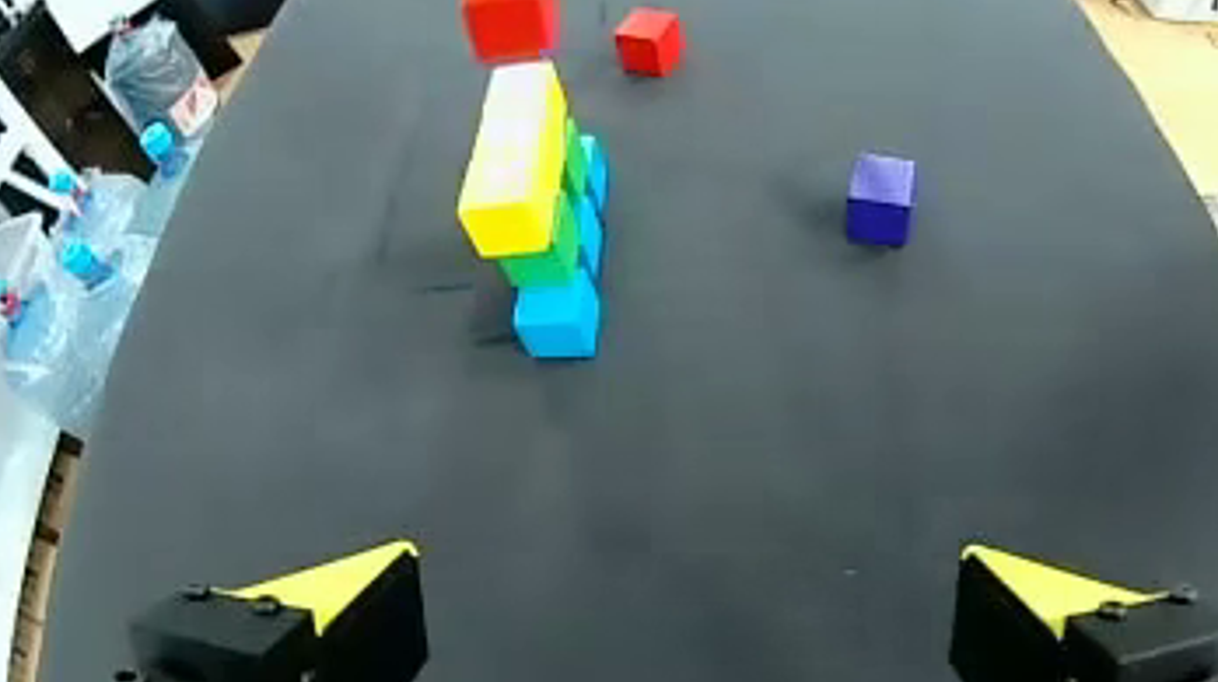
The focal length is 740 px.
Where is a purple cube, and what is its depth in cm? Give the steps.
Pixel: (880, 201)
Edges: (877, 242), (884, 155)
Size in the image = sqrt((884 - 877)^2 + (242 - 155)^2) = 87 px
Actual size: about 4.2 cm
Depth = focal length * actual size / size in the image = 740 * 4.2 / 87 = 35.7 cm
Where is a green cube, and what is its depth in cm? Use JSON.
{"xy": [530, 271], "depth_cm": 31.5}
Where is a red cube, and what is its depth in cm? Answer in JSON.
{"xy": [505, 1], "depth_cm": 25.4}
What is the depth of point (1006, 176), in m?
0.367
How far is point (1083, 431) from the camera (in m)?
0.280
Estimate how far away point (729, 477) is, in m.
0.296
